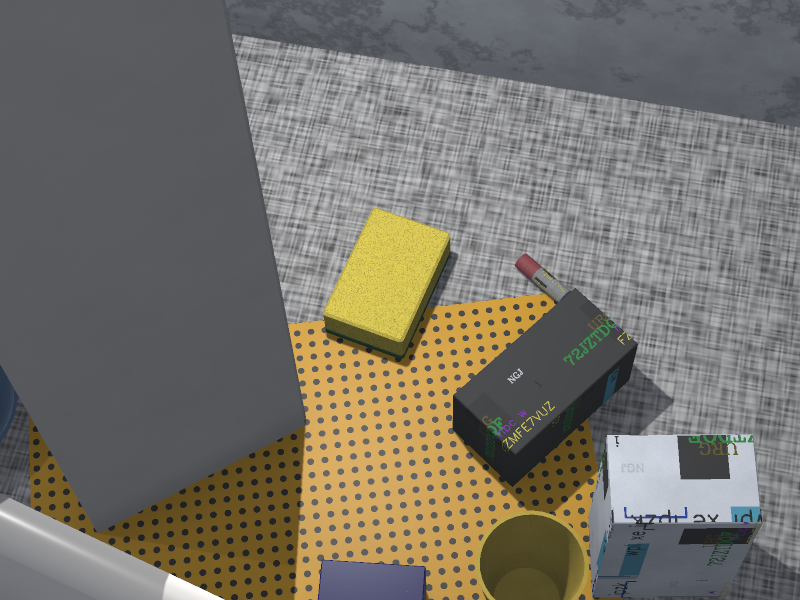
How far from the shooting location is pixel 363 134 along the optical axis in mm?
1415

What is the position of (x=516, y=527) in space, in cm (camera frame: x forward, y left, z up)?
(117.3, -8.4, -16.3)

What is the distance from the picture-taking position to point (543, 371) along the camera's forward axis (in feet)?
4.043

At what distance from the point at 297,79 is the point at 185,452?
1.272 feet

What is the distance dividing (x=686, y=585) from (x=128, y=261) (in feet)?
1.621

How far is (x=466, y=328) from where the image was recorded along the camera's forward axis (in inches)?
52.23

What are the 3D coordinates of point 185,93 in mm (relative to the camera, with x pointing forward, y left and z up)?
(854, 112, 108)

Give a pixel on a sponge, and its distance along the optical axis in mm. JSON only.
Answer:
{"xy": [387, 283], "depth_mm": 1309}

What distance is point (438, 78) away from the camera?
144.0 centimetres

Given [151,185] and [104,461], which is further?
[104,461]

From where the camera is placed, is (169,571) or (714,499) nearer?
(714,499)

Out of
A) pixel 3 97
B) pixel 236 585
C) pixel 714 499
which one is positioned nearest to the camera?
pixel 3 97

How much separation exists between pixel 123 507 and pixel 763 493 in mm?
489

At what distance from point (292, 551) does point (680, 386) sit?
33.3cm

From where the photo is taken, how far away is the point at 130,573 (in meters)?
0.678

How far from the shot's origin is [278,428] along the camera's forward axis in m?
1.269

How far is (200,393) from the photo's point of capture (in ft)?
3.772

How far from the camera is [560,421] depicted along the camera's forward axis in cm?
123.2
